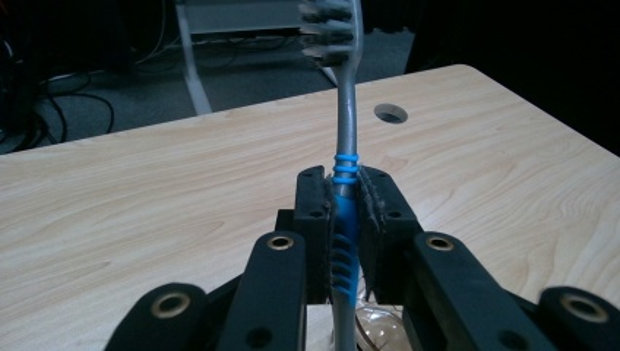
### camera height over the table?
25.8 centimeters

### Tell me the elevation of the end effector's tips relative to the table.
17.2 centimeters

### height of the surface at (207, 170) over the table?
0.0 centimeters

